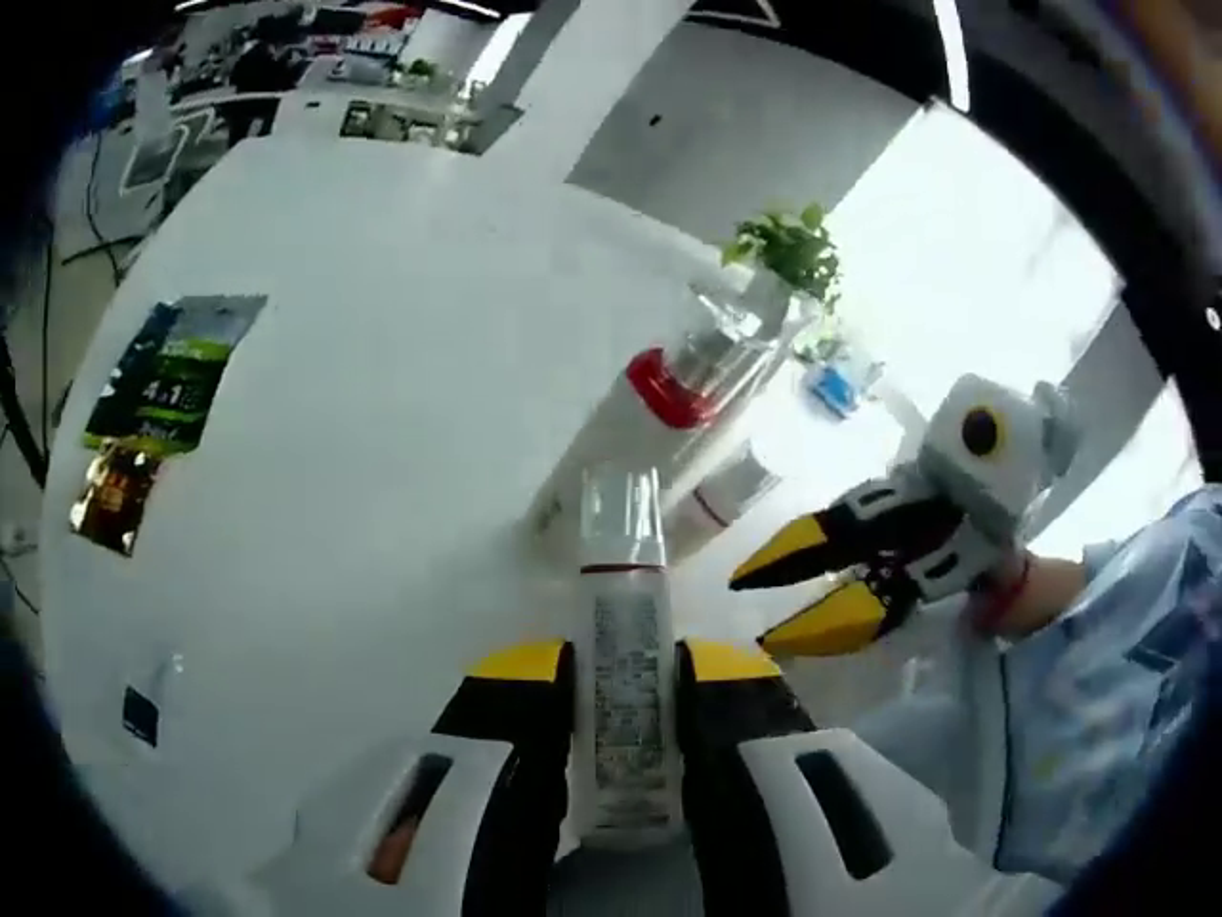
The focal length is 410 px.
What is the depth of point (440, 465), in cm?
22.8
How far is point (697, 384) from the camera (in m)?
0.157
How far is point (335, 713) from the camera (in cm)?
11.4
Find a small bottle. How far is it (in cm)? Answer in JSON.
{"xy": [718, 501], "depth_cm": 20.1}
